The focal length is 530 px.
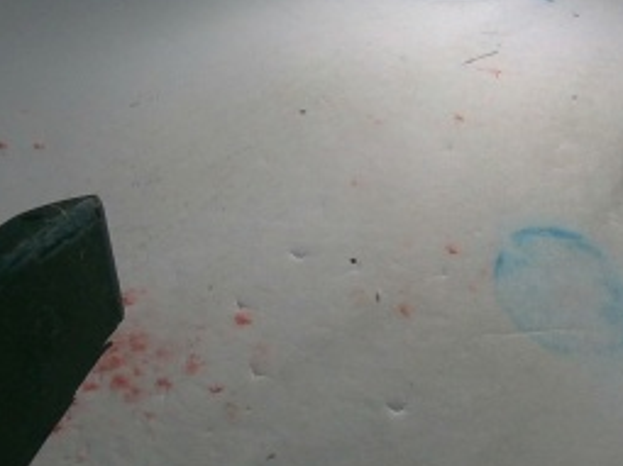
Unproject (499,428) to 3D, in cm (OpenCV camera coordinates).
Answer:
(4.8, 5.0, 13.1)

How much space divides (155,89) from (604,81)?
0.203 m

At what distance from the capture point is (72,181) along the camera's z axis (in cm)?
18.2

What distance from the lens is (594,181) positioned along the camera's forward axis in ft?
0.638

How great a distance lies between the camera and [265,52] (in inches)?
9.53

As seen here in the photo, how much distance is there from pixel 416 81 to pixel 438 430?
0.157 metres

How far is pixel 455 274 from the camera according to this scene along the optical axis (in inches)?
6.42

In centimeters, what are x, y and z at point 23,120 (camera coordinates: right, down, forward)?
(-10.4, -4.1, 20.2)

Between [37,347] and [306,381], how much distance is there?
82 mm

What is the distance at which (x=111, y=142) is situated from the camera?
0.644 feet

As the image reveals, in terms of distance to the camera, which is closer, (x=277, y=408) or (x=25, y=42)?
(x=277, y=408)

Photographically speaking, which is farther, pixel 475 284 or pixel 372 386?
pixel 475 284

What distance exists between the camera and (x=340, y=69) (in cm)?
23.6

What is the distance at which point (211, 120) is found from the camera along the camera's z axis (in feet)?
0.681

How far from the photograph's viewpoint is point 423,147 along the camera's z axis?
20.3cm

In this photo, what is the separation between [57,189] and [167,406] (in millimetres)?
88

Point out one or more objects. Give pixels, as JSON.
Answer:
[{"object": "faint blue ring", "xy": [563, 289]}]

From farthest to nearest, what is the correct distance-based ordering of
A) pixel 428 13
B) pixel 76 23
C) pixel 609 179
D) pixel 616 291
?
1. pixel 428 13
2. pixel 76 23
3. pixel 609 179
4. pixel 616 291
